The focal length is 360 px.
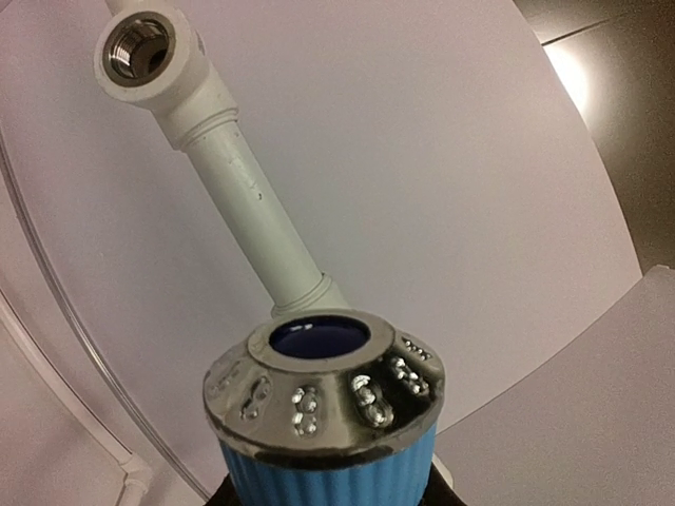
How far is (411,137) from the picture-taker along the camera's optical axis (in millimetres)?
503

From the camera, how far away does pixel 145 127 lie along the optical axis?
479 mm

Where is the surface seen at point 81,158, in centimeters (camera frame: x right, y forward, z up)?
(-39.6, 47.5, 15.2)

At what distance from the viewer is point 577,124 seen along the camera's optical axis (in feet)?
1.699

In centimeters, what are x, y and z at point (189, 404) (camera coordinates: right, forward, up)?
(-22.6, 52.2, -24.2)

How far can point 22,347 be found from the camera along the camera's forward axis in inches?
13.43

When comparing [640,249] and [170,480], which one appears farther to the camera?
[640,249]

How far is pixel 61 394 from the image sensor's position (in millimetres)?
367

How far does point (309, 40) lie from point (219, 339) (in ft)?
1.535

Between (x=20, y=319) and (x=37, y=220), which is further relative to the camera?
(x=37, y=220)

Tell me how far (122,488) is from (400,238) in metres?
0.531

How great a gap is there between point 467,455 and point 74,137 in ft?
2.607

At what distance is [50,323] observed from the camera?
41.3cm

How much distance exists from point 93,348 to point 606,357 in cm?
83.4

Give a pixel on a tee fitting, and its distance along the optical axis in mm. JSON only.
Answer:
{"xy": [141, 49], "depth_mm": 115}

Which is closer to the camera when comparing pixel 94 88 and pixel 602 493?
pixel 602 493

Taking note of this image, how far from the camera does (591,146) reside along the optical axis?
0.523 metres

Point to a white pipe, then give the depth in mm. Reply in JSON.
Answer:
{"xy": [252, 211], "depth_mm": 141}

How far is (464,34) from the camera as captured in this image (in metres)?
0.492
